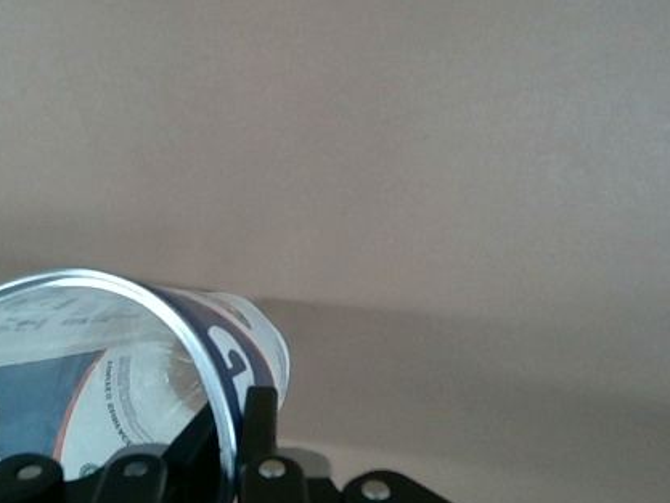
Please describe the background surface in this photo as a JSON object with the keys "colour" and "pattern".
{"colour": "beige-brown", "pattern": "plain"}
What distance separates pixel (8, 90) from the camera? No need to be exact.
Roughly 32 centimeters from the viewpoint.
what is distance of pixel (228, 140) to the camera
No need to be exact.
Around 33 centimeters.
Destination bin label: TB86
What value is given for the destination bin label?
TB86
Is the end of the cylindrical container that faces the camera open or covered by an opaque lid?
The end facing the camera is not covered by an opaque lid, as the inside of the container is visible.
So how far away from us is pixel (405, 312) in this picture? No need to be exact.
Estimated at 35 centimeters.
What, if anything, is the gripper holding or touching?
The gripper appears to be grasping the rim of a clear cylindrical container with a printed label.
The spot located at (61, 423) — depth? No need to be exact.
It's 21 centimeters away.
